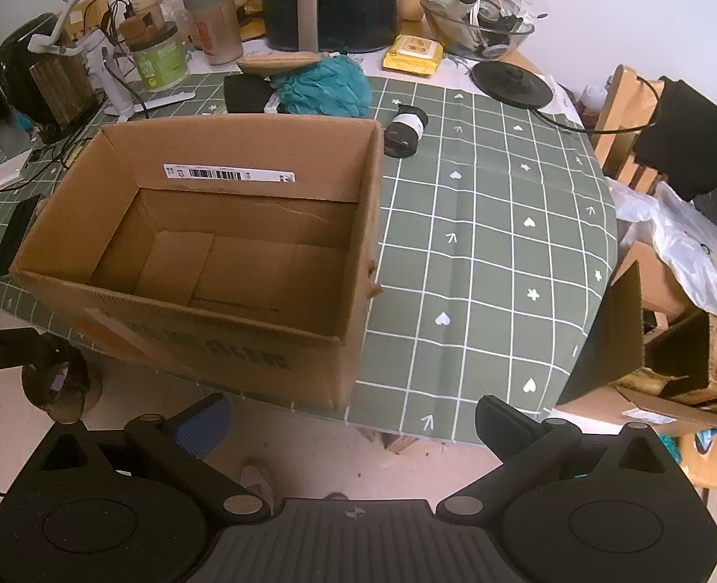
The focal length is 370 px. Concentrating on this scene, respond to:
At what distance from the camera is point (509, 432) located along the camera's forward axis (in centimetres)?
10.2

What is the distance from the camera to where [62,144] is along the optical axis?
518 millimetres

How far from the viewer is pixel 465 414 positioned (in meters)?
0.312

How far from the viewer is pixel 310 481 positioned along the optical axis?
3.081ft

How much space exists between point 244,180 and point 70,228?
162 millimetres

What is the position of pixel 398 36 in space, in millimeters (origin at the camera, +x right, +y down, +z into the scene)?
(77, -487, 598)

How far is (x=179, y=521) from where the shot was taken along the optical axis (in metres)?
0.044

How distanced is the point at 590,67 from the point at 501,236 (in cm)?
78.0

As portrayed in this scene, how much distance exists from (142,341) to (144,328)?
1.40 inches

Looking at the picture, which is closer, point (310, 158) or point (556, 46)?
point (310, 158)

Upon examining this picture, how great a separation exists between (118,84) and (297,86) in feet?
1.075

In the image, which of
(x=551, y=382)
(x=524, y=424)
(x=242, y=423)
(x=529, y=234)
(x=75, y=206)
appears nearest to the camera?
(x=524, y=424)

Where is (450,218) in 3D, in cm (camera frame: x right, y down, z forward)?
(10.4, -8.4, 41.5)

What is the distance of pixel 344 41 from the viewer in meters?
0.574

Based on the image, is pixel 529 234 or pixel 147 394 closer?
pixel 529 234

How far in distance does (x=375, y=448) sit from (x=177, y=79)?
3.316 ft

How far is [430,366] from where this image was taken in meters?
0.336

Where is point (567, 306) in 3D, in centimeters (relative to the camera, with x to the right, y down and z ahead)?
(22.7, 1.4, 36.5)

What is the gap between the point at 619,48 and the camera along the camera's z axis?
644 millimetres

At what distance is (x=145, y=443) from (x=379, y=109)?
54.4 cm

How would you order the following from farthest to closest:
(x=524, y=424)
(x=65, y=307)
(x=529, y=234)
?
1. (x=529, y=234)
2. (x=65, y=307)
3. (x=524, y=424)

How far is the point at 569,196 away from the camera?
43.8 cm

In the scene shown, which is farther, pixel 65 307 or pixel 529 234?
pixel 529 234
